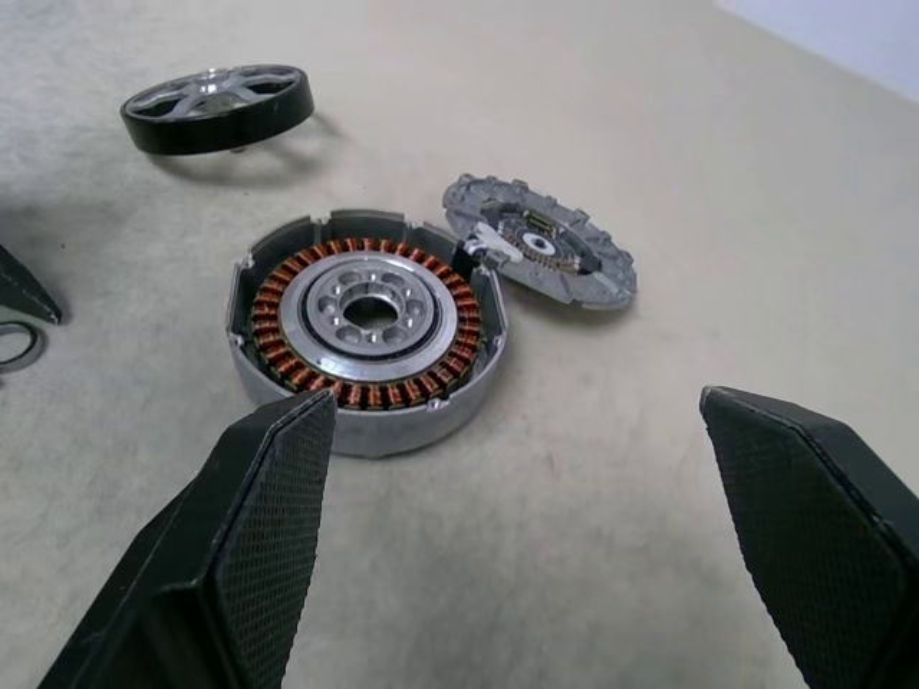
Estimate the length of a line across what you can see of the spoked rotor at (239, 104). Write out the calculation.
Real size ≈ 7.6 cm
Edge pixels: (128, 133), (309, 87)
Size in the image = √((309 − 128)² + (133 − 87)²) = 187 px
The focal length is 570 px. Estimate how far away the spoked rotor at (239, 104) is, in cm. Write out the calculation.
Distance = focal length × real size / size in the image = 570 × 7.6 / 187 = 23.2 cm
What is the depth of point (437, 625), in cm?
14.9
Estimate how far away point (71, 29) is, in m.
0.308
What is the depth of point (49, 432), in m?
0.166
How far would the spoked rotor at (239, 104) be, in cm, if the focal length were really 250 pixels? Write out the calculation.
Distance = focal length × real size / size in the image = 250 × 7.6 / 187 = 10.2 cm
